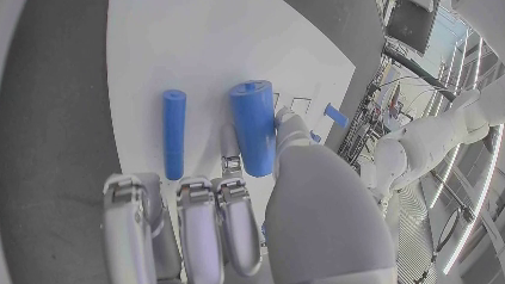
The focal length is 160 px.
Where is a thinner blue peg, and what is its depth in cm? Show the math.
Location: (173, 134)
Opposite edges: (174, 90), (174, 180)
Size in pixels = 180 - 90 = 90 px
Physical size ≈ 5.0 cm
Distance = focal length * physical size / size in pixels = 160 * 5.0 / 90 = 8.9 cm
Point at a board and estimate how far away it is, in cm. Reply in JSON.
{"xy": [196, 16], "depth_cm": 7.6}
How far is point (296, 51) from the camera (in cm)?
15.4
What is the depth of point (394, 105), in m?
0.791
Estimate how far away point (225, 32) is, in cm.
9.4
